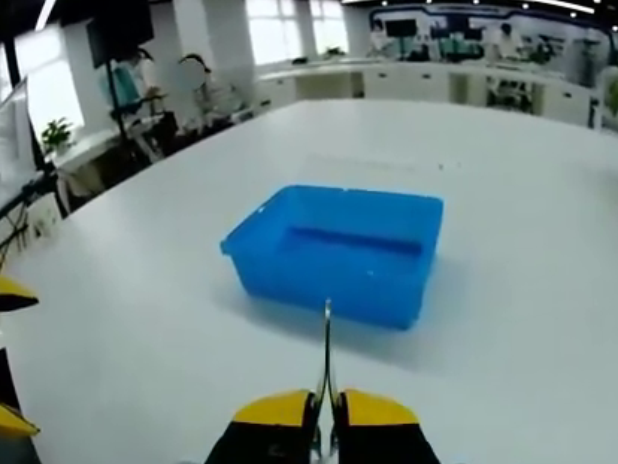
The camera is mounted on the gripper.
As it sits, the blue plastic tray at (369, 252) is 5.3 cm tall.
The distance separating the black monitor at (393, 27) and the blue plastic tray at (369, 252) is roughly 576.0 cm.
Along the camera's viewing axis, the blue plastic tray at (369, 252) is 30.0 cm out.
